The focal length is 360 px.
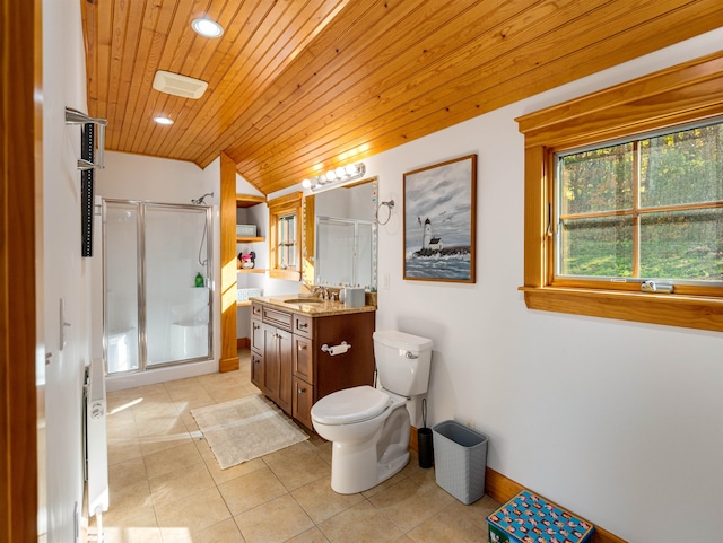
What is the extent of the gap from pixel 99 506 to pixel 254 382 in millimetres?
1645

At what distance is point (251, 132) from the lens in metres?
3.11

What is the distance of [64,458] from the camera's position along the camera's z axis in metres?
0.97

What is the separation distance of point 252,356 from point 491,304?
238 cm

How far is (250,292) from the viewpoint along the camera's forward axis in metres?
4.80

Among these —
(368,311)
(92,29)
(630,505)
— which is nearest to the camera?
(630,505)

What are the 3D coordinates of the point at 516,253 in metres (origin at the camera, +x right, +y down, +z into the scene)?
(0.81, -0.09, 1.89)

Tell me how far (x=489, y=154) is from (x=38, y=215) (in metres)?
2.01

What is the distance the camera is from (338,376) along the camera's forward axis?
260 cm

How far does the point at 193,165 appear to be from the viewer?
4.45m

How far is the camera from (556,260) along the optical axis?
181 cm

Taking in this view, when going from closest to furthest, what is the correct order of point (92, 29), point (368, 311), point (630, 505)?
point (630, 505)
point (92, 29)
point (368, 311)

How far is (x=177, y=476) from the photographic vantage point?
218 cm

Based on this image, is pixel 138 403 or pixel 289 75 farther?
pixel 138 403

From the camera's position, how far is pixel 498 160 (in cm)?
197

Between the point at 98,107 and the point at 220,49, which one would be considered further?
the point at 98,107

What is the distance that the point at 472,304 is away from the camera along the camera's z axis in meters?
2.12

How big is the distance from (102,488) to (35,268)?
6.55ft

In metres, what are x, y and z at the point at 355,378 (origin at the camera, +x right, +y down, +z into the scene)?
(-0.05, 0.80, 2.70)

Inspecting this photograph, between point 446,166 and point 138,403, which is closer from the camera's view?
point 446,166

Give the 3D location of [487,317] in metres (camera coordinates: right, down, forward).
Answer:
(0.71, 0.26, 2.04)

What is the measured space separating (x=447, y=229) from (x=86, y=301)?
2215 mm

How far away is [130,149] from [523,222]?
13.3 ft
